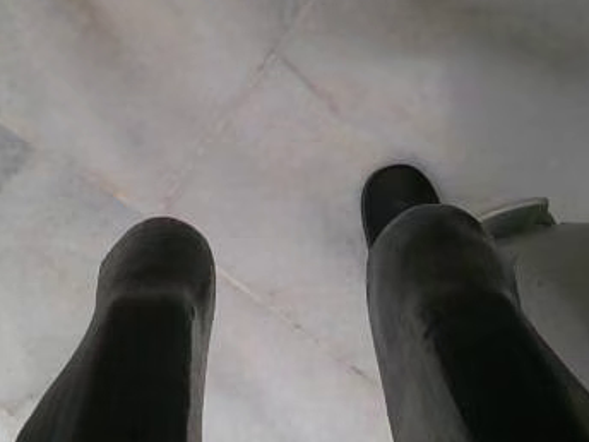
What is the depth value of the spot at pixel [141, 132]?
=> 59.9 cm, roughly.
What's the depth of the spot at pixel [538, 144] in this frame?
=> I'd say 58.6 cm.
Range to the spot at pixel [206, 81]?
=> Somewhere near 59.1 cm.
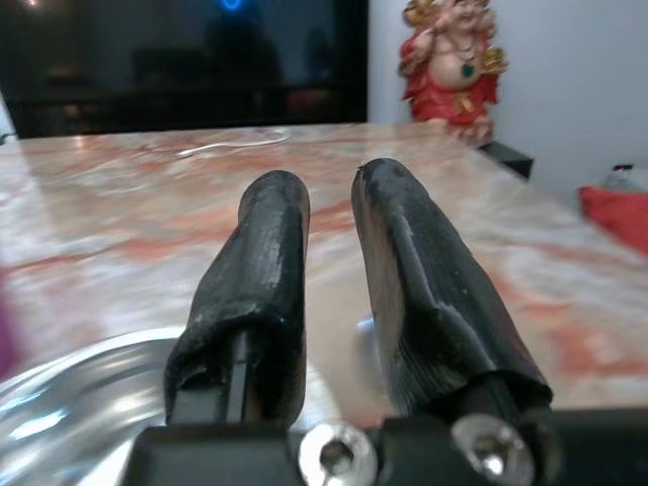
What is the depth value of the spot at pixel [592, 279]?
=> 33.3 cm, roughly.
What's the depth of the spot at pixel [421, 48] in this frame?
=> I'd say 116.7 cm.
Range to the spot at pixel [241, 175]?
=> Somewhere near 60.6 cm.
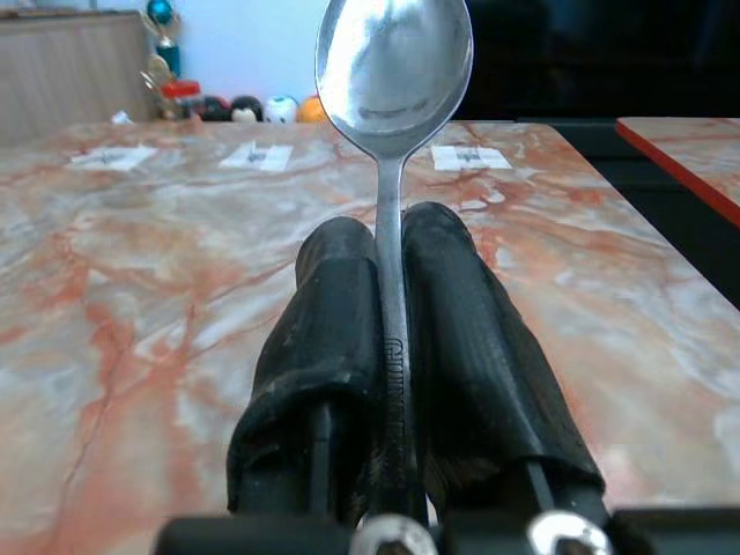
What is the depth value of the spot at pixel [73, 370]?
=> 29.5 cm, roughly.
What's the depth of the spot at pixel [399, 152] in this frame?
=> I'd say 11.7 cm.
Range to the spot at pixel [231, 293]?
=> Somewhere near 36.6 cm.
